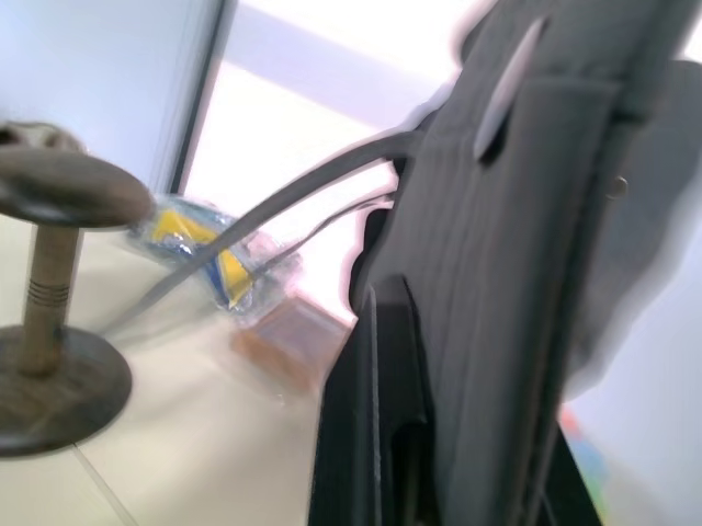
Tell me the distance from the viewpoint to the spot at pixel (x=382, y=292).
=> 8.2 cm
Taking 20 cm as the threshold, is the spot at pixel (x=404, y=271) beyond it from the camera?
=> no
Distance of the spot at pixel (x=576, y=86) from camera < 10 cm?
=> yes
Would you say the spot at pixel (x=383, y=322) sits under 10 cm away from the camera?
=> yes
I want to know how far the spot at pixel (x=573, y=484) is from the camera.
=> 6.1 cm
